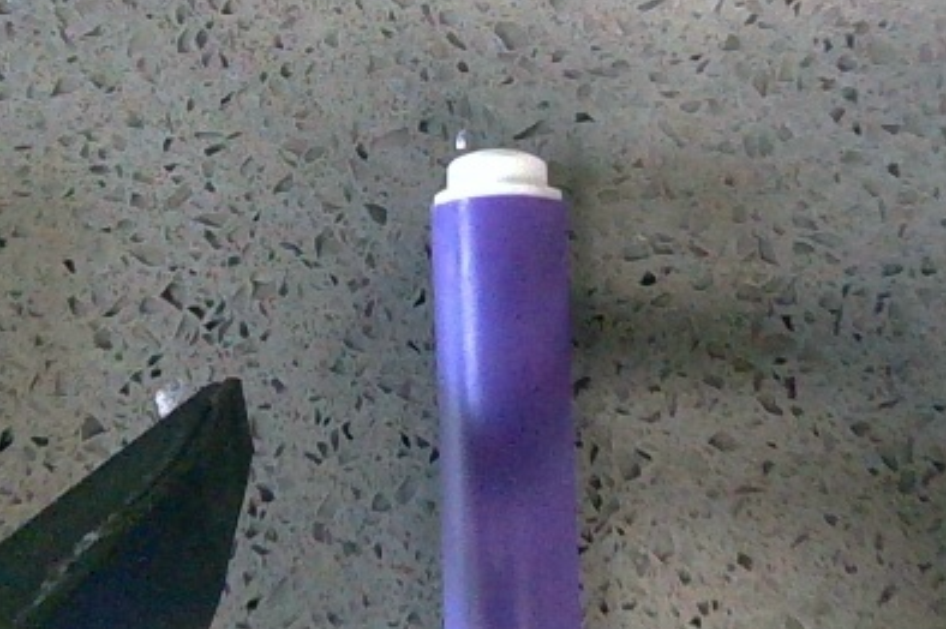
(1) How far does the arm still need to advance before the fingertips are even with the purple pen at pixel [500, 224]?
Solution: 1.4 centimeters.
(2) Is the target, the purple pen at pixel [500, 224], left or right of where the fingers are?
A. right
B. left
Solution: B
